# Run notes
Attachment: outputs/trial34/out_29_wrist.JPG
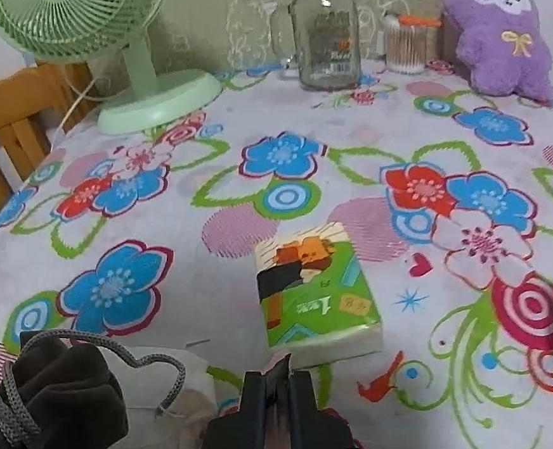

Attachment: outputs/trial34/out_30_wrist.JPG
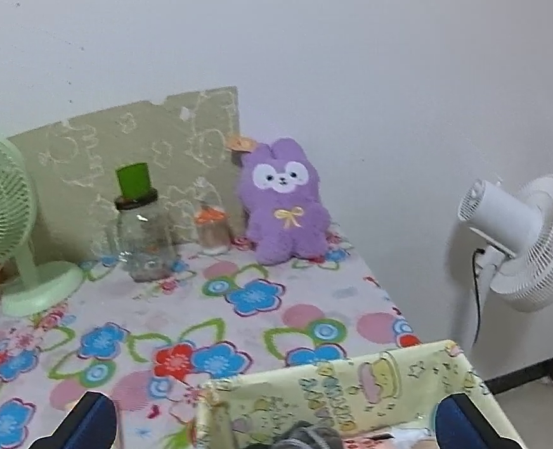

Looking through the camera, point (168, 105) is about 66.1 centimeters away.
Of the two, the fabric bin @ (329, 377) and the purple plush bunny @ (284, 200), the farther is the purple plush bunny.
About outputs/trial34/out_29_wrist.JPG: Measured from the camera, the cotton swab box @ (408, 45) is 45.5 centimeters away.
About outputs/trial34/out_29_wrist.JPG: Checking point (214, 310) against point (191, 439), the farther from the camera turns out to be point (214, 310).
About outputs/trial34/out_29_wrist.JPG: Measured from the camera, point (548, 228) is 22.8 centimeters away.
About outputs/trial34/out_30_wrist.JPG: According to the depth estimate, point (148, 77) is 63.7 centimeters from the camera.
